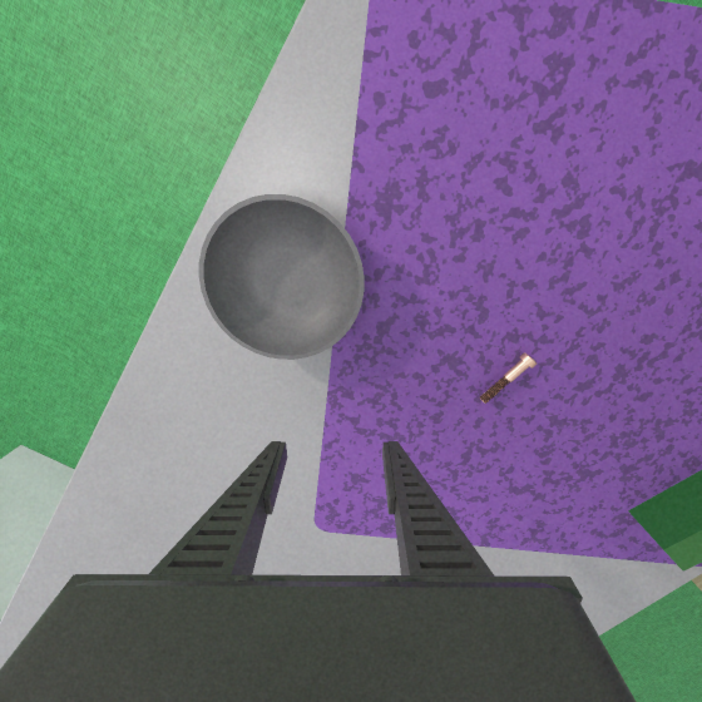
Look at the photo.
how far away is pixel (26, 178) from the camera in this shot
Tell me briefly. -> Close to 87.0 cm.
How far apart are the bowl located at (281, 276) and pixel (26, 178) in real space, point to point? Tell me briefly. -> Just about 107.5 cm.
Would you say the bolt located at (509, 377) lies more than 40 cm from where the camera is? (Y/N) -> N.
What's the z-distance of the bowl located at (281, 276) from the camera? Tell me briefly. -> Depth: 24.1 cm.
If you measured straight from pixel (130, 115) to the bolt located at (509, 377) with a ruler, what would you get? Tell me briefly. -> About 103.6 cm.
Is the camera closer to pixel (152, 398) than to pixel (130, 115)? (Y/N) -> Y.
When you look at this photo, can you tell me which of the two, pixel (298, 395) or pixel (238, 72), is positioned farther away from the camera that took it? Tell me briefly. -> The farther one is pixel (238, 72).
